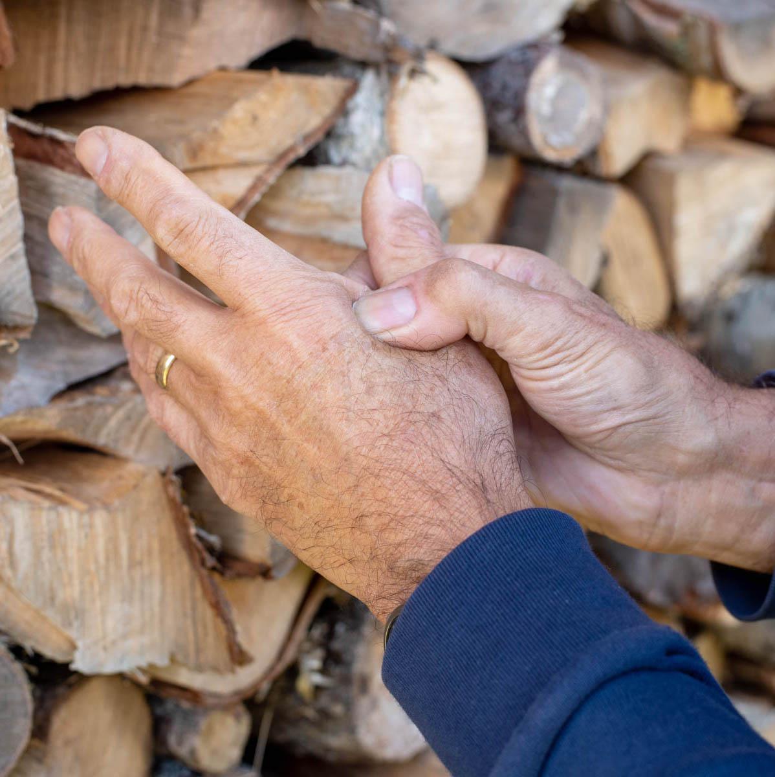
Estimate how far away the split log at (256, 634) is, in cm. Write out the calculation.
Opposite edges: (298, 562), (192, 692)
Physical span ≈ 6.2 cm
Apparent span = √((298 − 192)² + (692 − 562)²) = 168 px
Focal length ≈ 1780 px
Depth = focal length × physical span / apparent span = 1780 × 6.2 / 168 = 65.7 cm
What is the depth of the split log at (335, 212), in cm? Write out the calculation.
Opposite edges: (266, 192), (446, 229)
Physical span ≈ 6.7 cm
Apparent span = √((446 − 266)² + (229 − 192)²) = 184 px
Depth = focal length × physical span / apparent span = 1780 × 6.7 / 184 = 64.8 cm
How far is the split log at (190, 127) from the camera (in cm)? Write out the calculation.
Opposite edges: (28, 117), (353, 90)
Physical span ≈ 11.2 cm
Apparent span = √((353 − 28)² + (117 − 90)²) = 326 px
Depth = focal length × physical span / apparent span = 1780 × 11.2 / 326 = 61.2 cm
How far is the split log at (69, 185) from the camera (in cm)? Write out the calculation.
Opposite edges: (70, 135), (99, 336)
Physical span ≈ 6.6 cm
Apparent span = √((99 − 70)² + (336 − 135)²) = 203 px
Depth = focal length × physical span / apparent span = 1780 × 6.6 / 203 = 57.9 cm
